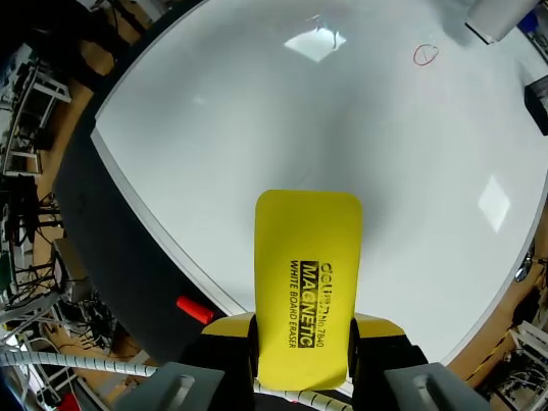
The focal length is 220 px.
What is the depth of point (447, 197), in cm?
16.9
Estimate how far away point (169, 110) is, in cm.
17.4
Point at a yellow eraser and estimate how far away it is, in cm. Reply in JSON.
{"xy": [308, 230], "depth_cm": 8.7}
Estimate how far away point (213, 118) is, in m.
0.17
